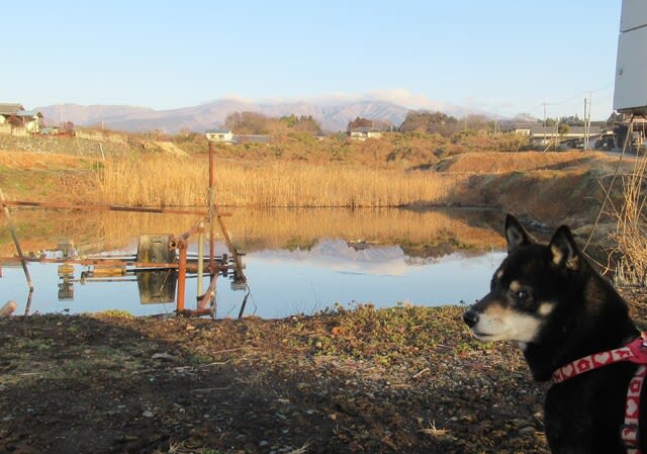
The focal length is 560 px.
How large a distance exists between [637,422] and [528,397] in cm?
209

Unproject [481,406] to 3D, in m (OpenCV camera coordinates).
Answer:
(1.17, 1.33, 4.16)

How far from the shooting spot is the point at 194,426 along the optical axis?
12.2ft

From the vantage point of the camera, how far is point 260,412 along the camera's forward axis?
399 centimetres

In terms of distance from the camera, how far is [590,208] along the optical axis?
22.8m

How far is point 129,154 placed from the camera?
45.1 metres

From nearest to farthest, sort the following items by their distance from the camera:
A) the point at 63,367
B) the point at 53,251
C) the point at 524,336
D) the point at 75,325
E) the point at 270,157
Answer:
the point at 524,336 < the point at 63,367 < the point at 75,325 < the point at 53,251 < the point at 270,157

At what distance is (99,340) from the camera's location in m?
5.67

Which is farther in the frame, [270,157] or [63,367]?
[270,157]

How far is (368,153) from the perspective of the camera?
232 ft

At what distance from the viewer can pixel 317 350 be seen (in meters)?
5.51

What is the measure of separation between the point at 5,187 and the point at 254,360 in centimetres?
2842

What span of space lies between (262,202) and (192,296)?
56.6 feet

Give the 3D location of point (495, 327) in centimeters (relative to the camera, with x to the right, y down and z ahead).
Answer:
(85, 49, 277)

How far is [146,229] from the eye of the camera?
2333 centimetres

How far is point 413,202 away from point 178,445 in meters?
29.8

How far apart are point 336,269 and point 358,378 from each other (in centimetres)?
1139

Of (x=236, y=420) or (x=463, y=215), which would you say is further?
(x=463, y=215)

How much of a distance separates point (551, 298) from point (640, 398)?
58 centimetres

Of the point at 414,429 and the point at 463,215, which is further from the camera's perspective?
the point at 463,215

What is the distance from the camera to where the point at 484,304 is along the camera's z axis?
2850 millimetres

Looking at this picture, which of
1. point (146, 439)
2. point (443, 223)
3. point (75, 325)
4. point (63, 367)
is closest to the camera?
point (146, 439)

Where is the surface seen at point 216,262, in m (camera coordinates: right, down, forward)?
(-2.63, 0.87, 13.87)
